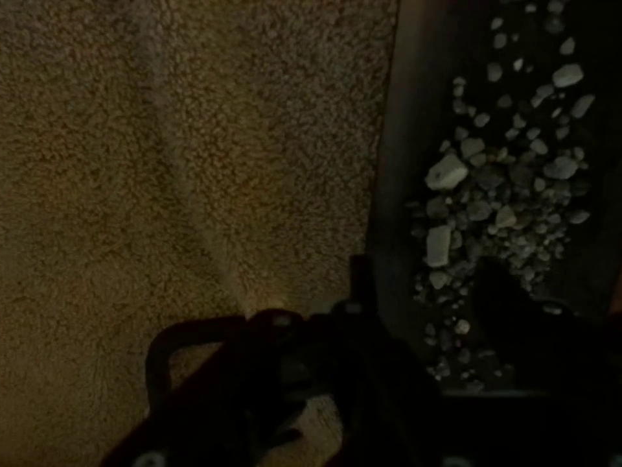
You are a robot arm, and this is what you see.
the tray at (605, 169) depth from viewpoint: 0.17 m
range to the spot at pixel (217, 159): 0.19 m
nearer to lens (the spot at pixel (25, 199) / the spot at pixel (384, 145)): the spot at pixel (384, 145)
lens-to-spot at pixel (426, 315) distance: 0.20 m
